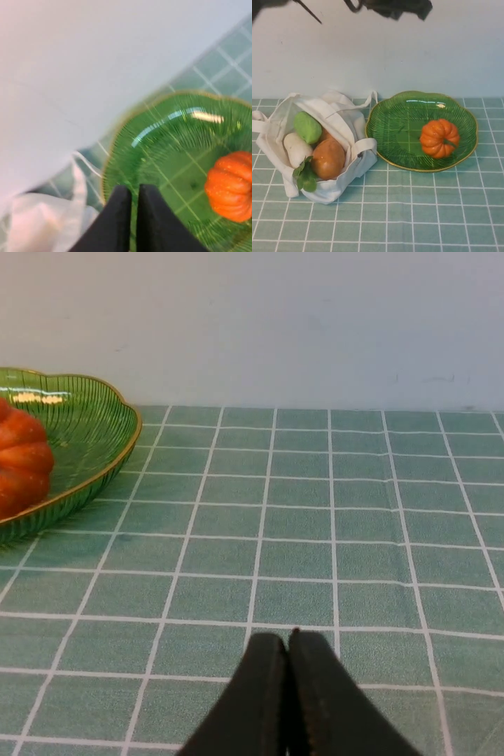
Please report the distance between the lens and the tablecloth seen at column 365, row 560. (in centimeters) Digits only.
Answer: 39.4
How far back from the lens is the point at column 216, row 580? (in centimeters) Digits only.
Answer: 37.8
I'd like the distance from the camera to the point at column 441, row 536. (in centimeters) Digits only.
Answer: 41.4
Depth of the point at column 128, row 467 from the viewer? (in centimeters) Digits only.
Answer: 49.4
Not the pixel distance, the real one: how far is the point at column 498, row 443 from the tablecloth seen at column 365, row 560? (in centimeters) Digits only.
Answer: 20.3
